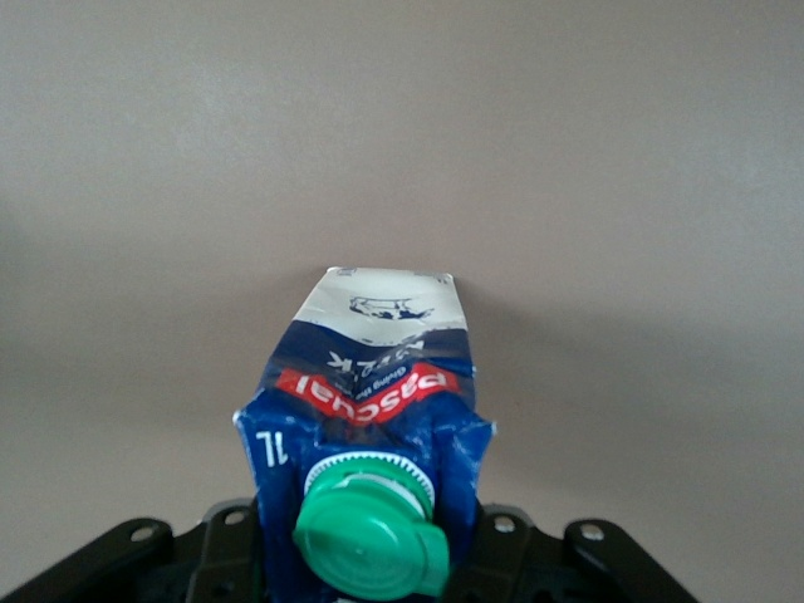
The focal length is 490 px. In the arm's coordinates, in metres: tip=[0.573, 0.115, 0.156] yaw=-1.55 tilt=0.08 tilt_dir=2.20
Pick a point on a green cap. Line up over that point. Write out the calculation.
Green cap: at (372, 537)
Where the gripper would land: (401, 355)
Error right in the image ≈ 0.007 m, ignoring height (the point only appears left of the landing spot because of the viewpoint)
Error up in the image ≈ 0.019 m, ignoring height (the point only appears below the landing spot because of the viewpoint)
Image right, in the arm's axes = (cos(yaw), sin(yaw)) = (cos(-1.55), sin(-1.55)) = (0.021, -1.000)
Image up, in the arm's axes = (-sin(yaw), cos(yaw)) = (1.000, 0.021)
Move = error right × image right + error up × image up = 0.007 × (0.021, -1.000) + 0.019 × (1.000, 0.021) = (0.019, -0.007) m
New position = tip + move = (0.573, 0.115) + (0.019, -0.007) = (0.592, 0.108) m
Length of the move = √(0.019² + (-0.007)²) = 0.02025 m
Lined up already (within 0.02 m)? 0.02025 ≥ 0.02, so no
